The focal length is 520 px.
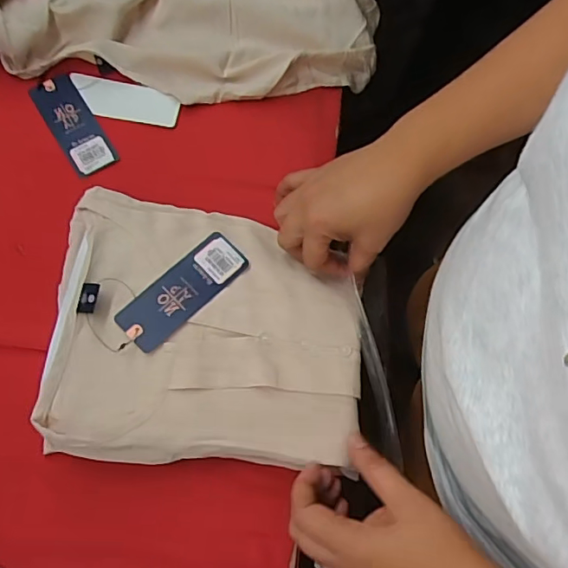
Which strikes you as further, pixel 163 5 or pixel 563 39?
pixel 163 5

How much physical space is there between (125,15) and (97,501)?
48.7cm

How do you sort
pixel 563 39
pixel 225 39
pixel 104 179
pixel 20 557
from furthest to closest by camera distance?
pixel 225 39 → pixel 104 179 → pixel 20 557 → pixel 563 39

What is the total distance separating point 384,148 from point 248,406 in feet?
0.781

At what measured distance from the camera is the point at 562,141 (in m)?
0.210

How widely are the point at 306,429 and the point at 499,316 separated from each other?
0.655 feet

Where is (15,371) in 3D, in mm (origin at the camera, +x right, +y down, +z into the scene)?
(-239, 78, 458)

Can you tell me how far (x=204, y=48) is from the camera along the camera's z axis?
568 mm

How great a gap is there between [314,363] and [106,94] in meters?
0.361

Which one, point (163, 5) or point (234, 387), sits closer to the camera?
point (234, 387)

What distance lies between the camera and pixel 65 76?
55.4 centimetres

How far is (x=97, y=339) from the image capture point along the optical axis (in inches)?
16.94

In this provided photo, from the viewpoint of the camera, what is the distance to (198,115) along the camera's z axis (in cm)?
55.2

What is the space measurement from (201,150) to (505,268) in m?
0.351

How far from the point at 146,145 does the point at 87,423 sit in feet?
0.935

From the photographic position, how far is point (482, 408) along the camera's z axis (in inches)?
11.21

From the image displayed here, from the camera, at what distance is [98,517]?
1.433 ft

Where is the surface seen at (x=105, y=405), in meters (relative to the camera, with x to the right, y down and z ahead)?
(-0.144, 0.098, 0.414)

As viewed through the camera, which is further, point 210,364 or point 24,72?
point 24,72

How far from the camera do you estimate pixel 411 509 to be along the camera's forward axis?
0.364m

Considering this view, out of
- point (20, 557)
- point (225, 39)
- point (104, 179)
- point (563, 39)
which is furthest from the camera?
point (225, 39)

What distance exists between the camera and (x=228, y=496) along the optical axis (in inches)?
17.71

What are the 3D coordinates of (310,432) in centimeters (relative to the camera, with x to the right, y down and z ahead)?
(2.2, 12.3, 42.8)
